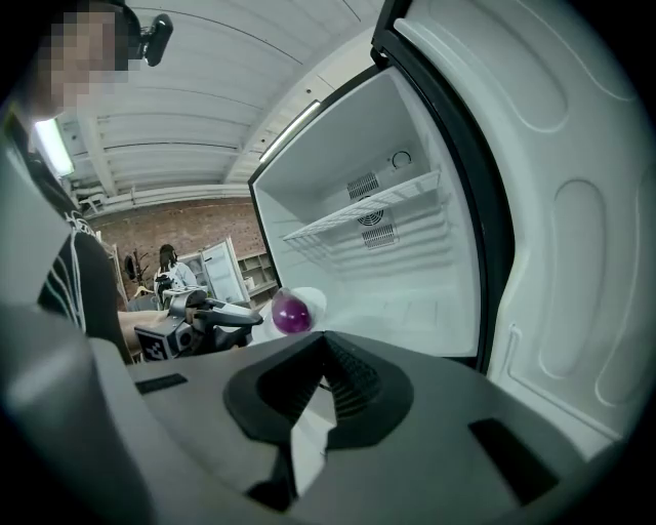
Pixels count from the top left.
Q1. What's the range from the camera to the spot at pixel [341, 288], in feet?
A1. 1.7 ft.

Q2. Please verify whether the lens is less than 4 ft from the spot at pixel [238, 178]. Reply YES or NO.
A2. NO.

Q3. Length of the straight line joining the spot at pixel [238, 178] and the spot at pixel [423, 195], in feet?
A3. 11.5 ft.

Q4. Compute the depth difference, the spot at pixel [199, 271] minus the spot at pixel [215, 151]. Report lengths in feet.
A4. 0.9 ft.

